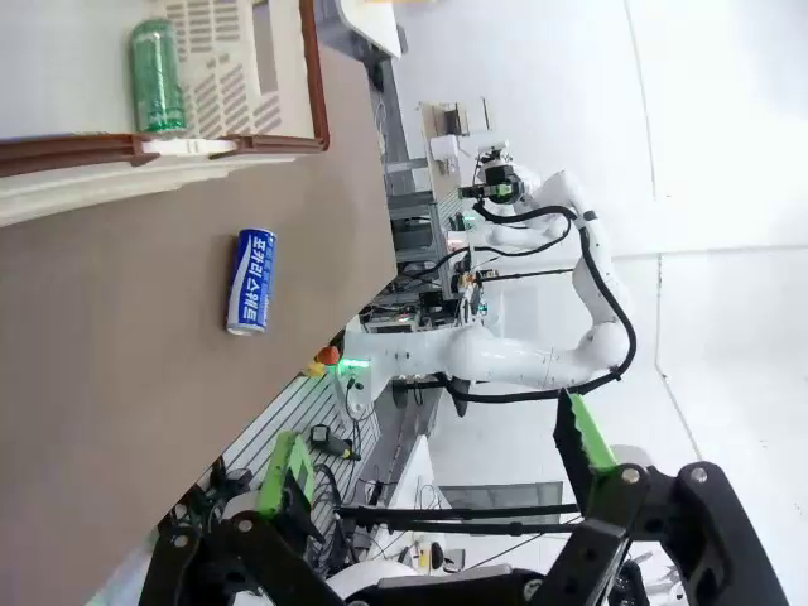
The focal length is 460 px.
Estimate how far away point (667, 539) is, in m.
0.092
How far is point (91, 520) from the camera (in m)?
0.322
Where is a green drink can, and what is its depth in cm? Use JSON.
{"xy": [158, 76], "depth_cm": 37.9}
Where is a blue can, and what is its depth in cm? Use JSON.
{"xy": [250, 282], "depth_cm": 55.3}
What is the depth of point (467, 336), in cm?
107.6
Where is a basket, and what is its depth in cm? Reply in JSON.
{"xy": [191, 144], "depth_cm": 23.8}
